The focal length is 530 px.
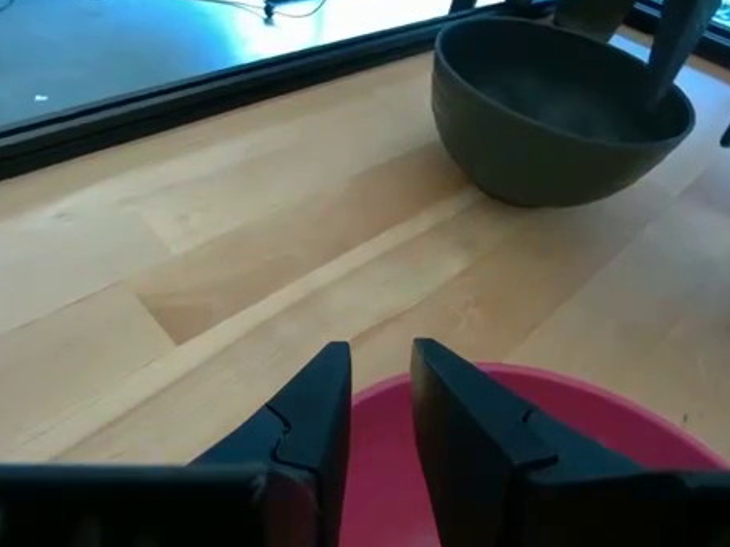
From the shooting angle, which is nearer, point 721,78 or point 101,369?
point 101,369

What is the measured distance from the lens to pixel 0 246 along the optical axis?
235mm

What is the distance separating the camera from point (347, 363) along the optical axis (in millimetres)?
94

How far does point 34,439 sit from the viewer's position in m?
0.18

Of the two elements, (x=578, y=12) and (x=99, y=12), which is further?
(x=99, y=12)

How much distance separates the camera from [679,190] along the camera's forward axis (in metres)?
0.40

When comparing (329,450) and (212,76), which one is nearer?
(329,450)

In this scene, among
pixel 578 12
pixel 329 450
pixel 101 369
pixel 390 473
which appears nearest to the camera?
pixel 329 450

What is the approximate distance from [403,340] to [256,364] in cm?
7.1

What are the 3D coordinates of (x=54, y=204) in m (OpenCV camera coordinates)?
(-0.162, -0.036, 0.260)

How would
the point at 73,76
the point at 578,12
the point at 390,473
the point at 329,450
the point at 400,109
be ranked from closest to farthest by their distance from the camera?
the point at 329,450
the point at 390,473
the point at 400,109
the point at 578,12
the point at 73,76

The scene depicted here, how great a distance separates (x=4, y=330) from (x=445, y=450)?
210 millimetres

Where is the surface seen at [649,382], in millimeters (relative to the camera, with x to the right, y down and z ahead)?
(140, 54, 267)

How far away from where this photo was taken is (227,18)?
236.4 centimetres

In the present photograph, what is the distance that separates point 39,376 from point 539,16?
61.4 centimetres

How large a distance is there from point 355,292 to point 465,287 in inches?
2.42

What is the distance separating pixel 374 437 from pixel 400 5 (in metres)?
3.12

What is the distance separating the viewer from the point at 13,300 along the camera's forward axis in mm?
218

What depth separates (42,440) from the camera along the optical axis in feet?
0.60

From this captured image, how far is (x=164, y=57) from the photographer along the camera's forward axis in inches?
79.38

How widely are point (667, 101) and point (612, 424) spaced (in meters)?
0.26

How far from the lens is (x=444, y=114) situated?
1.018ft

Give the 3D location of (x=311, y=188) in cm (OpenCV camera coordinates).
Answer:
(-3.3, -5.1, 31.4)
